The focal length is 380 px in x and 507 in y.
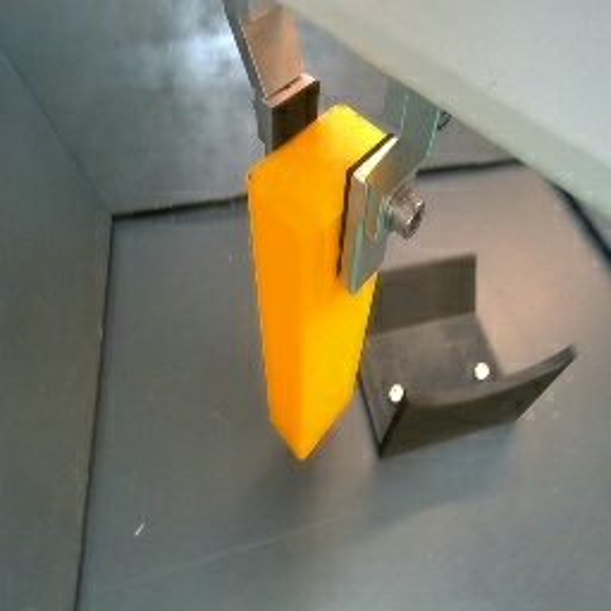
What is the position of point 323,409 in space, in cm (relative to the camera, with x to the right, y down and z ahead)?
(1.5, 4.5, 21.9)

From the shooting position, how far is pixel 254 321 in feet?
1.09

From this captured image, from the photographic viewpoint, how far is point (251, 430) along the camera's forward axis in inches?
11.26

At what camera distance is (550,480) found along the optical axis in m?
0.28

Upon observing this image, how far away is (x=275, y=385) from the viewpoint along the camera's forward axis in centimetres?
20.7

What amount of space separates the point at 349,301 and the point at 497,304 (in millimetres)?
246

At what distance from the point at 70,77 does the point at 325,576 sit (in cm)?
39.1

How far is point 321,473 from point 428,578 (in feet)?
0.28

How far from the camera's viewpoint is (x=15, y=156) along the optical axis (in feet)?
1.00

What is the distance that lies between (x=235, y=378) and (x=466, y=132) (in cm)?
33.9

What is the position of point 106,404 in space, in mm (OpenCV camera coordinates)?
(-150, 57, 290)

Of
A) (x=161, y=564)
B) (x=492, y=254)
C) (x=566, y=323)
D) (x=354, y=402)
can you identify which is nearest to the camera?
(x=161, y=564)

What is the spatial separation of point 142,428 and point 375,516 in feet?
0.59

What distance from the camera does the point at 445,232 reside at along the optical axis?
392 millimetres

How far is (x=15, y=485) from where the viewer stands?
0.22 metres

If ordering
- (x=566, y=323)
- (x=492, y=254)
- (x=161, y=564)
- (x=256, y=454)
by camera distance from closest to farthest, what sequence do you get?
1. (x=161, y=564)
2. (x=256, y=454)
3. (x=566, y=323)
4. (x=492, y=254)

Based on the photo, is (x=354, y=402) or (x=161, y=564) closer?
(x=161, y=564)

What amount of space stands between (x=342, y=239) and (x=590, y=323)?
33.4 centimetres

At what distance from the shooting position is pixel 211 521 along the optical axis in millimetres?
256

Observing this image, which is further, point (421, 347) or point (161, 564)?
point (421, 347)

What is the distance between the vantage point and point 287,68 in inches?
5.19

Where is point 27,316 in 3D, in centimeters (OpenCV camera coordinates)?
(-19.4, 0.4, 26.5)

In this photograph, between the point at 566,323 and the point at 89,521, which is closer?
the point at 89,521
